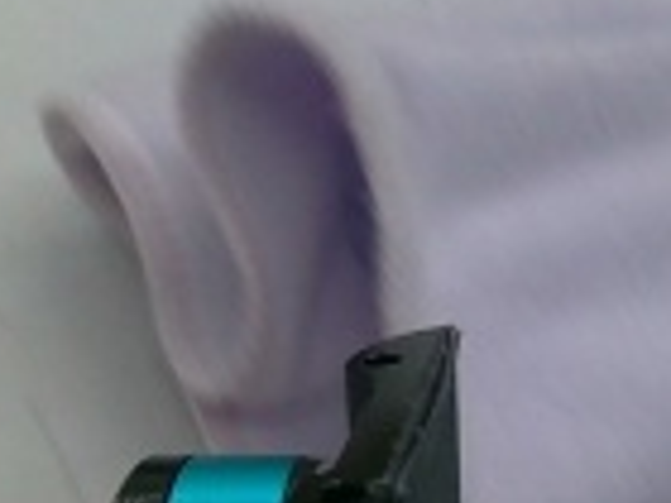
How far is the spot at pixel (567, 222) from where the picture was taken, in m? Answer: 0.161
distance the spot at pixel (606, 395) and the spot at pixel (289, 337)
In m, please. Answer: 0.043
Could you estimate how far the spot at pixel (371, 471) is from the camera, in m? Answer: 0.074
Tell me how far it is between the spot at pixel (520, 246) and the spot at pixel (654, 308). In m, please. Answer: 0.023
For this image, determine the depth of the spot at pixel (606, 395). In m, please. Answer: 0.137
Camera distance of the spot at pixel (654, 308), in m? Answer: 0.155
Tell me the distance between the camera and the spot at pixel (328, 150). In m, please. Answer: 0.134
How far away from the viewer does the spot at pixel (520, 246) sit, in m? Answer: 0.155
